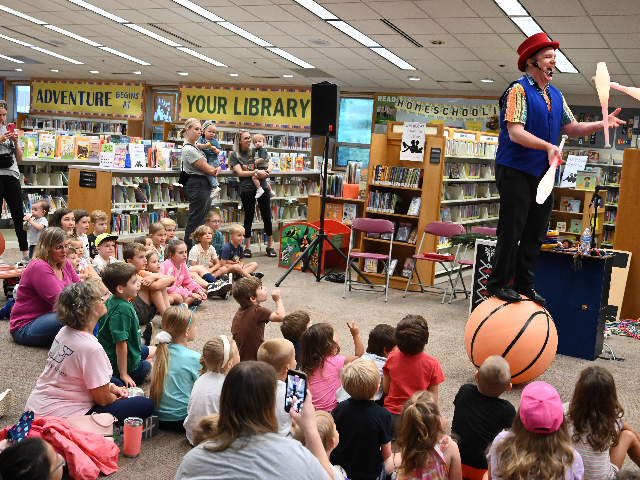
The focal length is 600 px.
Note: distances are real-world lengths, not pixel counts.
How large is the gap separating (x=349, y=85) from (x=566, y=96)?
16.7 ft

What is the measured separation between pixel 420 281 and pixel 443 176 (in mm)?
1471

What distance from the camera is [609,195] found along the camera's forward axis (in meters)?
11.4

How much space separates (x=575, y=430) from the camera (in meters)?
2.39

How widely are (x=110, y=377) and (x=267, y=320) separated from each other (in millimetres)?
1074

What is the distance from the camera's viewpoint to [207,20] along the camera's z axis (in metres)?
9.84

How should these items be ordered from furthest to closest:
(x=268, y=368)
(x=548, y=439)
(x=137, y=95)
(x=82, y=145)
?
(x=137, y=95)
(x=82, y=145)
(x=548, y=439)
(x=268, y=368)

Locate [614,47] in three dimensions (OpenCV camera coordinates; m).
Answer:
(4.22, -2.76, 8.49)

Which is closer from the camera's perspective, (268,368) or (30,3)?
(268,368)

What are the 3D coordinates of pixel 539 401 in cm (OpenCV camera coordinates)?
(76, 56, 207)

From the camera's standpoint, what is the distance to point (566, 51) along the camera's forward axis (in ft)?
29.3

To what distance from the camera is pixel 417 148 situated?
7.51m

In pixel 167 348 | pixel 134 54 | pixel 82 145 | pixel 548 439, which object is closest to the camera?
pixel 548 439

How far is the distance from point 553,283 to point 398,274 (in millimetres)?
3150

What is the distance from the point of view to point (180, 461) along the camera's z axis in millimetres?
2976

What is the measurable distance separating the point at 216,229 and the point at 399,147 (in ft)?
8.68

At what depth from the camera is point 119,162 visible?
773 centimetres

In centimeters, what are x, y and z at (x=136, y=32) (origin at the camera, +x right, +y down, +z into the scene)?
(-345, -390, 1135)

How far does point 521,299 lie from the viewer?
399 cm

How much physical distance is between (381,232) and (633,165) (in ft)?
9.66

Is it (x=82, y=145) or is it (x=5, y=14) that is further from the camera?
(x=5, y=14)

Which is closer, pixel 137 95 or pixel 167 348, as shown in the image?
pixel 167 348

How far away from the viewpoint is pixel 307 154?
1554 centimetres
